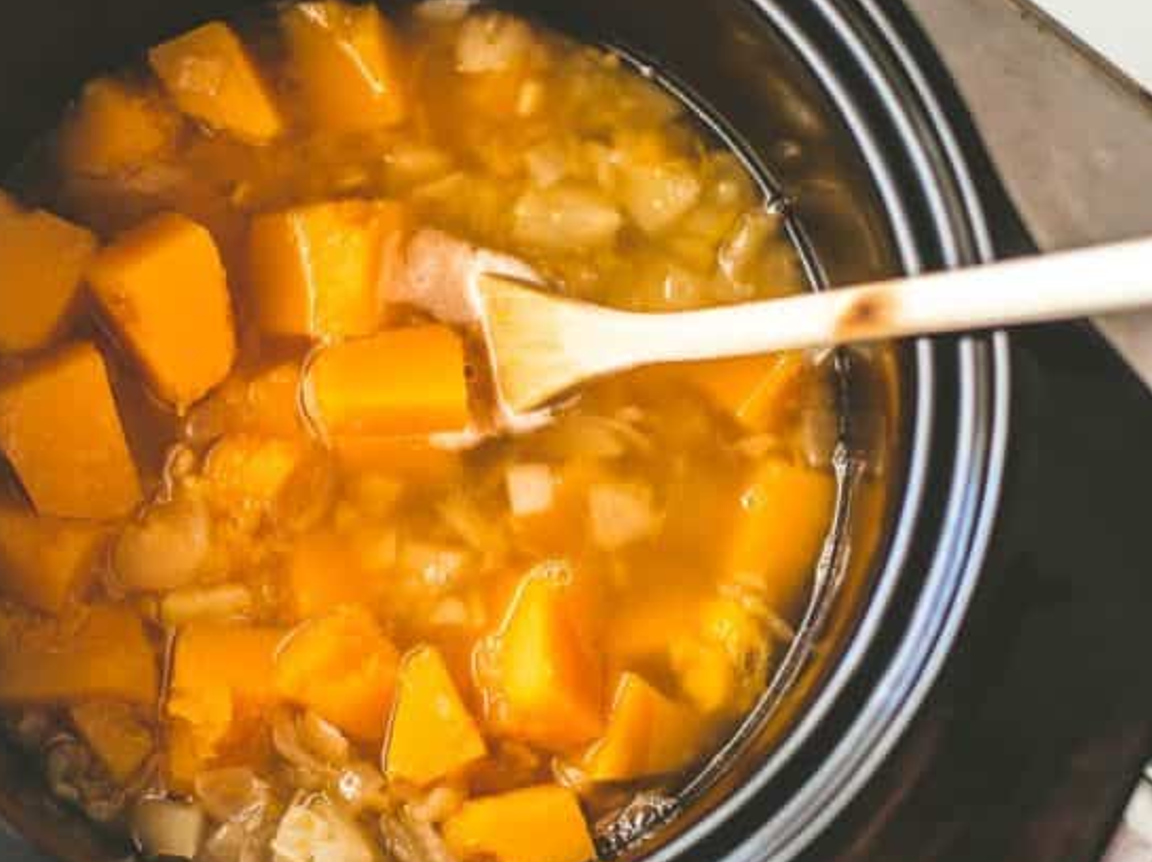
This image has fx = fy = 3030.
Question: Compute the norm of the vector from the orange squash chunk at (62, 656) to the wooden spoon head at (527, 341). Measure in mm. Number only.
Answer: 117

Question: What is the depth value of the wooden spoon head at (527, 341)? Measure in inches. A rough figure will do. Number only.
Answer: 25

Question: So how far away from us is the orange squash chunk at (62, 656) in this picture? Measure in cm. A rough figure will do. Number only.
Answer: 63

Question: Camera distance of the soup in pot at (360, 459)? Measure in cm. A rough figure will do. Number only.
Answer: 64

